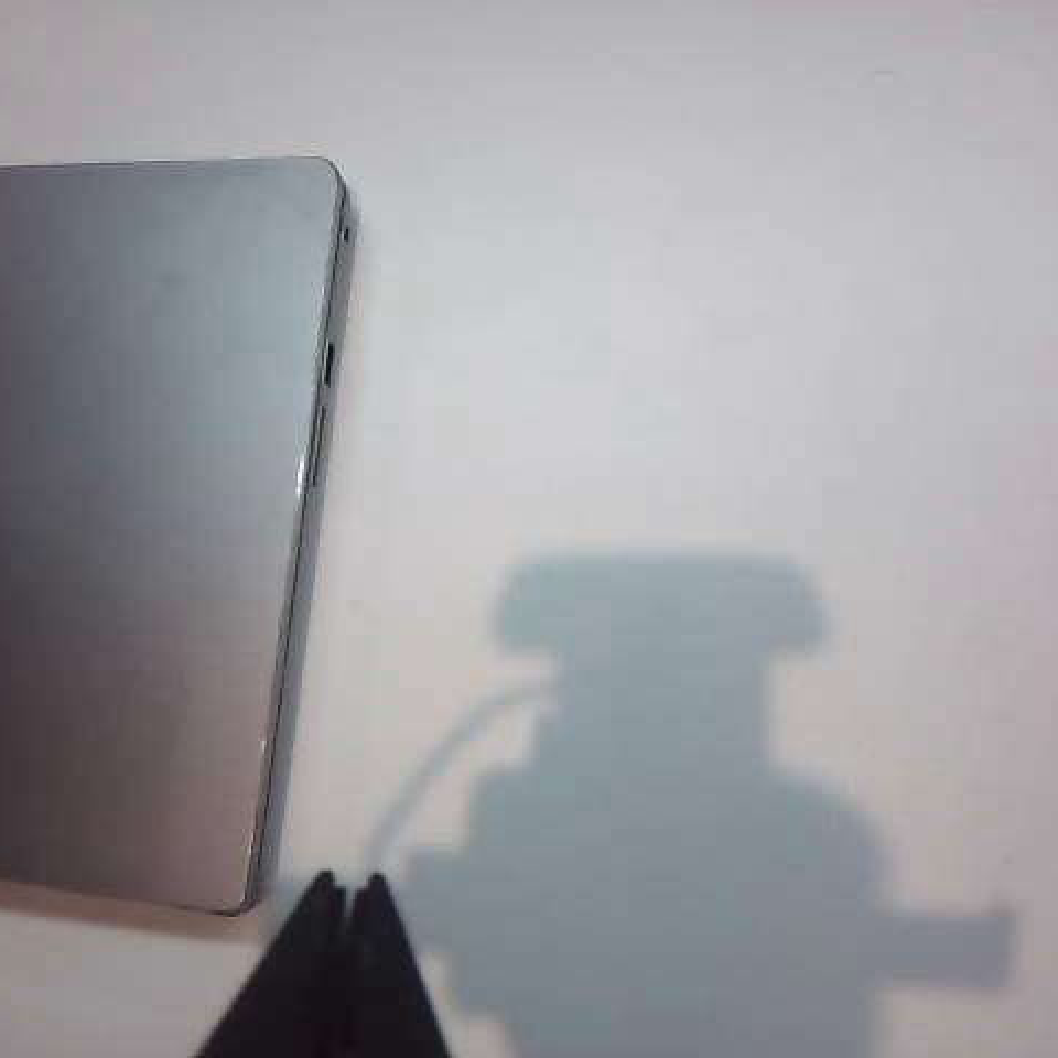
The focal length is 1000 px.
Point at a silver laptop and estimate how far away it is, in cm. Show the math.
Location: (34, 391)
Edge pixels: (39, 168), (39, 882)
Size in pixels = 882 - 168 = 714 px
Real size ≈ 22.7 cm
Depth = focal length · real size / size in pixels = 1000 · 22.7 / 714 = 31.8 cm
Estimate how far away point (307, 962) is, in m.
0.084
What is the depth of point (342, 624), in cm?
30.2
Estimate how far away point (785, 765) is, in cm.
26.8
